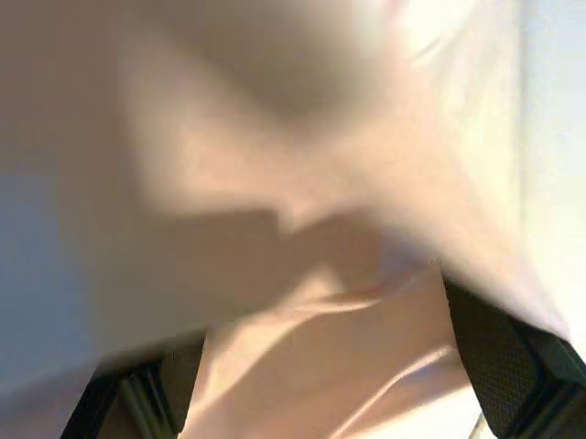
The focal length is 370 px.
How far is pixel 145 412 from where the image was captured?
0.068 meters

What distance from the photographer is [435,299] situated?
9.3 centimetres

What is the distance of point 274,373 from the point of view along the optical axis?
0.319 ft

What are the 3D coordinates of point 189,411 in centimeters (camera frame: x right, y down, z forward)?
(-2.7, 5.1, 9.5)

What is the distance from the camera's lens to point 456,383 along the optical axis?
3.57 inches

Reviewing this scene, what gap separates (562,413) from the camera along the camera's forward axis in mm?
63

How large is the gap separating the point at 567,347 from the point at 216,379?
77mm

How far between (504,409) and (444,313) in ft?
0.078

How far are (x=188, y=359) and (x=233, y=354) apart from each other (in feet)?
0.051

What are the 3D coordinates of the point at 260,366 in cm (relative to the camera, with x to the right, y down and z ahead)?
(-0.8, 4.0, 9.7)

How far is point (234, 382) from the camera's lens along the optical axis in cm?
9.6

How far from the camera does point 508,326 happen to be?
0.073 meters

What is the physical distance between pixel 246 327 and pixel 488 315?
5.7 cm

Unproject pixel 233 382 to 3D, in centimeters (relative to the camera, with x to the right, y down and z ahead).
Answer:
(-1.5, 4.4, 9.6)

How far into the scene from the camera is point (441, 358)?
0.090 metres

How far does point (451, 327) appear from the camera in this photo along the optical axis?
0.089m
